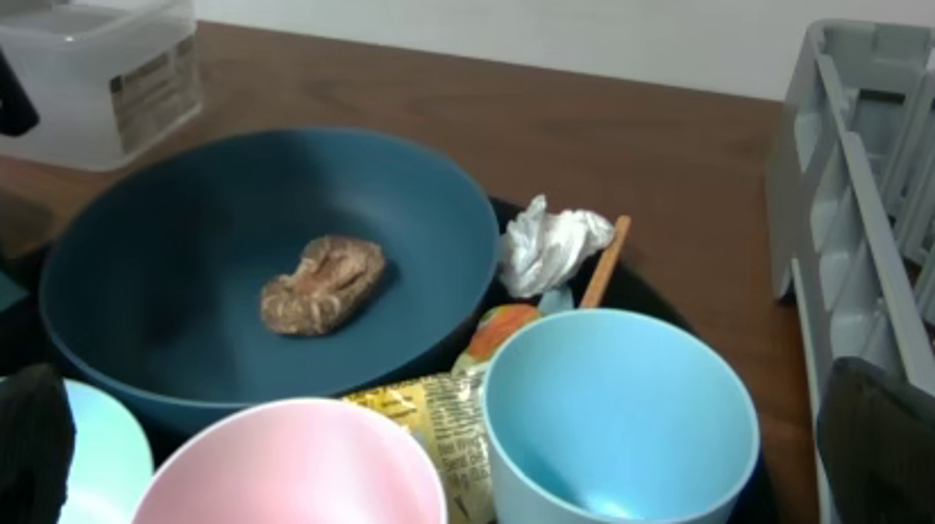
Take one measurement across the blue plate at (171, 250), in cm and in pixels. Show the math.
Actual span ≈ 19.5 cm
Opposite edges: (48, 327), (490, 212)
Span in pixels = √((490 − 48)² + (327 − 212)²) = 457 px
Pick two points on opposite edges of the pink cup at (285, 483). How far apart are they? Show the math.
Actual span ≈ 7.2 cm
Opposite edges: (153, 483), (439, 483)
Span in pixels = 439 − 153 = 286 px
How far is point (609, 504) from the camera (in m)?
0.260
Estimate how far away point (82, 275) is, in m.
0.334
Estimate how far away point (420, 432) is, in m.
0.252
